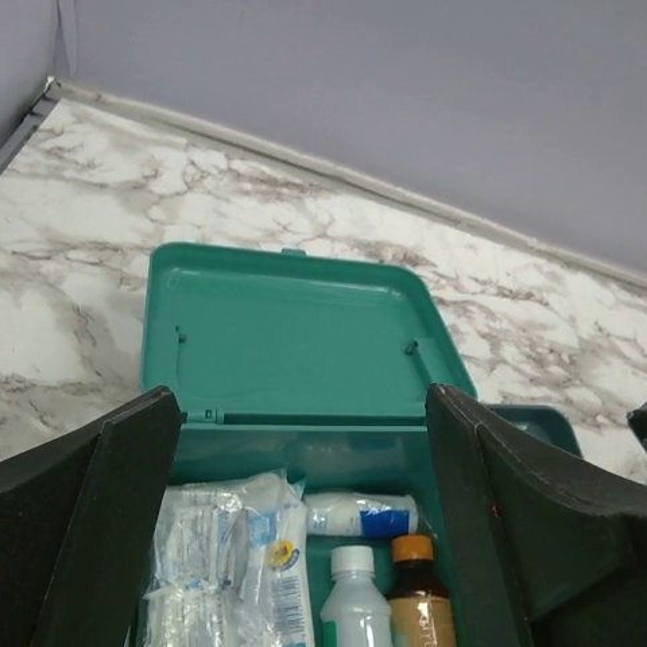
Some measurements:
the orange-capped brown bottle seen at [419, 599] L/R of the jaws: Right.
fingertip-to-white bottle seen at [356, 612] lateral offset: Right: 2.5 cm.
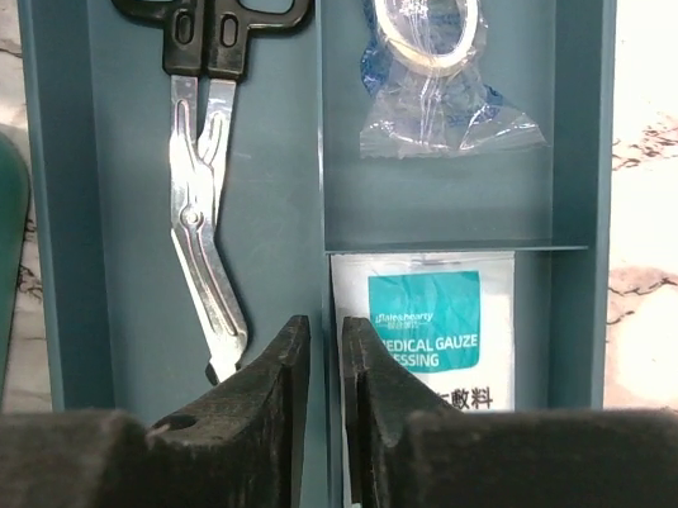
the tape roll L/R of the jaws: Right.
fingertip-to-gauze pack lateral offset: Right: 3.3 cm.
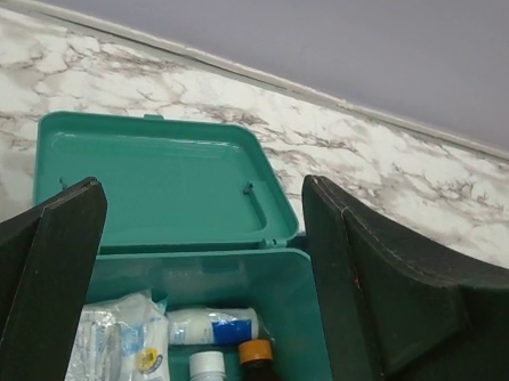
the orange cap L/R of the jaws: Right.
